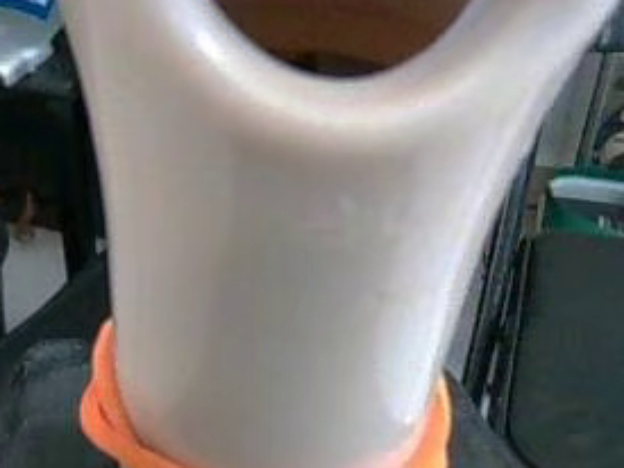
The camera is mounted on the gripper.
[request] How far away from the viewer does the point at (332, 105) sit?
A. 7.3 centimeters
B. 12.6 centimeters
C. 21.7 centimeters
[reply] A
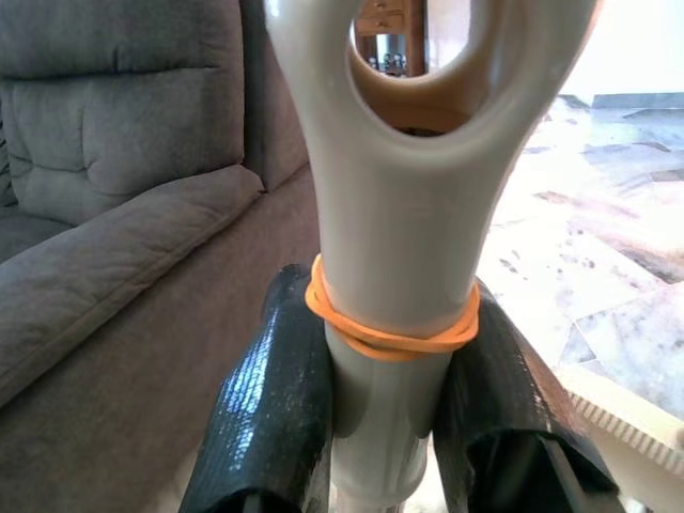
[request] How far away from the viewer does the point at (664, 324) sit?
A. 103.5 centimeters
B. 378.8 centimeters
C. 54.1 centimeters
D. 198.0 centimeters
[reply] A
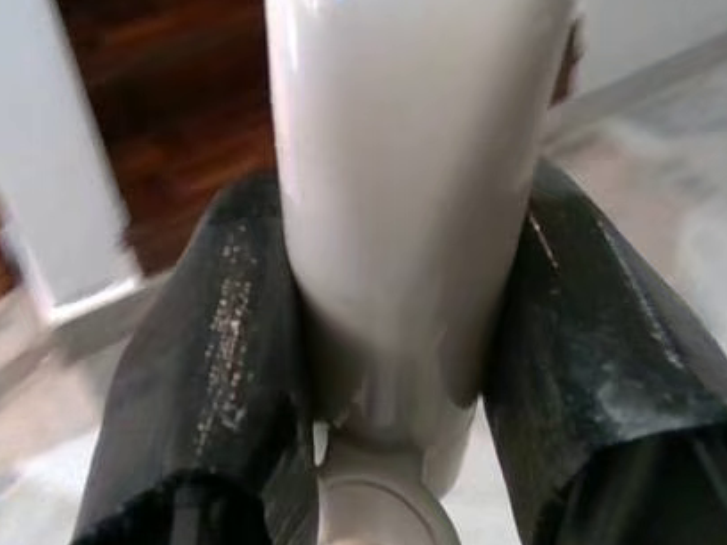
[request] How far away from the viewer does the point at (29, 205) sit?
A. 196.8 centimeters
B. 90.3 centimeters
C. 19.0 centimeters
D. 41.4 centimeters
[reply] B
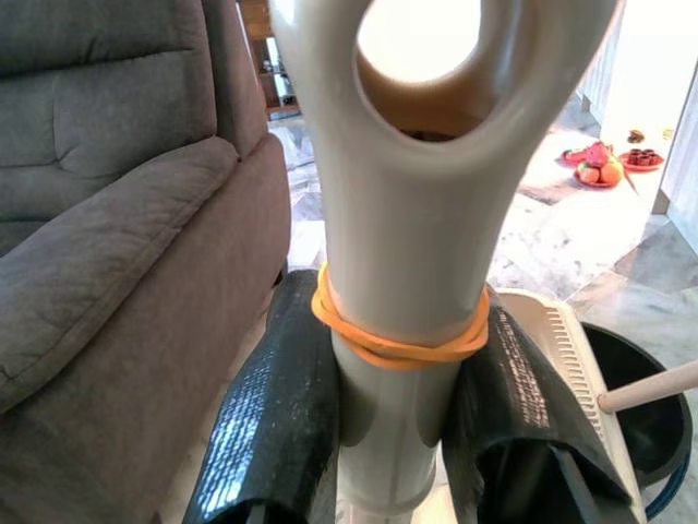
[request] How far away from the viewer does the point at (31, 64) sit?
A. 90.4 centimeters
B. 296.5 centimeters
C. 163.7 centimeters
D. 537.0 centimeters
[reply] A
